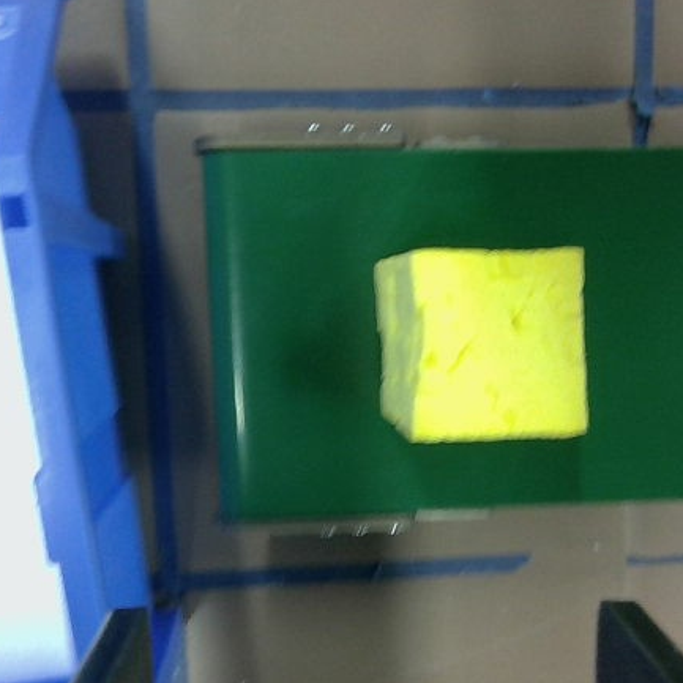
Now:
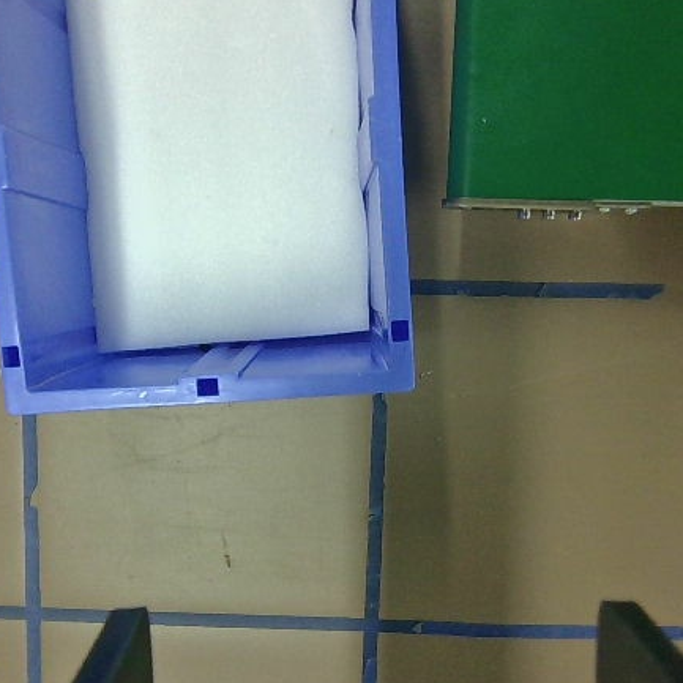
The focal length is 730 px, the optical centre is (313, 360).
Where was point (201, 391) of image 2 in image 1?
out of view
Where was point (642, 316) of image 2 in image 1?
[507, 593]
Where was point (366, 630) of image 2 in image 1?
out of view
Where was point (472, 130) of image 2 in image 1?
[244, 430]
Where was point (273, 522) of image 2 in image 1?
out of view
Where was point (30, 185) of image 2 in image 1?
out of view
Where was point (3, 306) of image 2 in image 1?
out of view
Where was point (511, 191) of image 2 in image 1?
[304, 509]
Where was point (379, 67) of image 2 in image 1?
[52, 427]
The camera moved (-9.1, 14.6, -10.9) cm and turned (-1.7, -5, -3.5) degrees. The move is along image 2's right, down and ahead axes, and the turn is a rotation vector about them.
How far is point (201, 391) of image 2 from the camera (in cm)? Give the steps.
Same point in image 1: out of view, so can't triangulate
Estimated depth ≈ 35.7 cm
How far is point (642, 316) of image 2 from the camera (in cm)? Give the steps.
Same point in image 1: (507, 593)
Lens distortion: small
Corrected for the turn = (507, 593) rotated by (1.7, 5, 3.5) degrees = (560, 589)
Disparity in y = 589 − 316 = 273 px
Pixels from centre = 589 − 360 = 229 px
Depth = (focal length × move down − pixels from centre × move ahead) / disparity = (730 × 14.6 − 229 × (-10.9)) / 273 = (10658 − (-2496.1)) / 273 = 13154.1 / 273 = 48.2 cm
